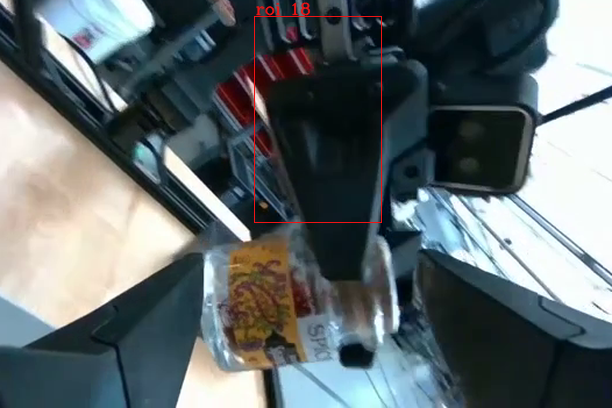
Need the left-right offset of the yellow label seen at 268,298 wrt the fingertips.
1.1 cm to the left
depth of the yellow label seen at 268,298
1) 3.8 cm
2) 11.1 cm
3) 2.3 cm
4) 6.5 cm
2)
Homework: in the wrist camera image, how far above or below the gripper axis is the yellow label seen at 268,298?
1.0 cm down
